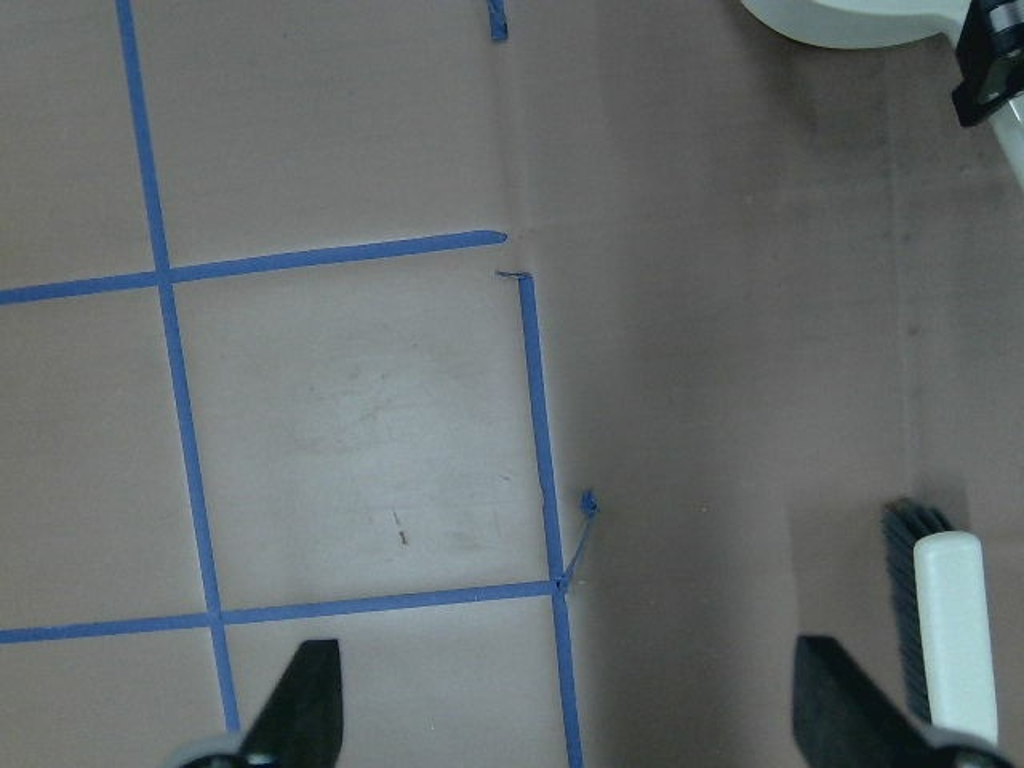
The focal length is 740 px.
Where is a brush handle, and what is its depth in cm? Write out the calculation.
Position in the image: (948, 559)
Edge pixels: (945, 533), (964, 731)
Apparent span = √((964 - 945)² + (731 - 533)²) = 199 px
Real span ≈ 12.3 cm
Depth = focal length · real span / apparent span = 740 · 12.3 / 199 = 45.7 cm
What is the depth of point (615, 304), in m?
0.488
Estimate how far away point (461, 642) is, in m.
0.515
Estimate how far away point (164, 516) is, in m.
0.516
